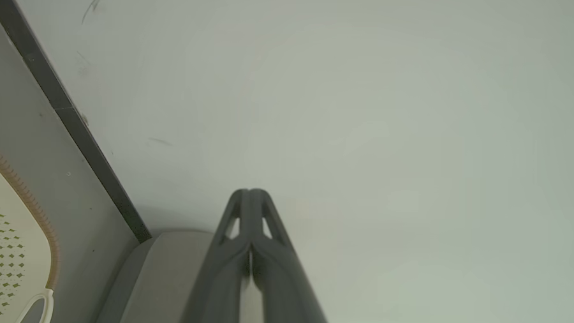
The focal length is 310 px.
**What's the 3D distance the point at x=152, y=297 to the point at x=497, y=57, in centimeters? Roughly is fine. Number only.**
65

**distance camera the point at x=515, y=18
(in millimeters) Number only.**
393

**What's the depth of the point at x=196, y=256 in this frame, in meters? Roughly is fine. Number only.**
0.61

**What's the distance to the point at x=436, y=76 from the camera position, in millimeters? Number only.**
441

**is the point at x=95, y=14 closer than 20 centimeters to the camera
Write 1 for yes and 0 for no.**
0

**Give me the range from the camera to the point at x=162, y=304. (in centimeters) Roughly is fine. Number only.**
54

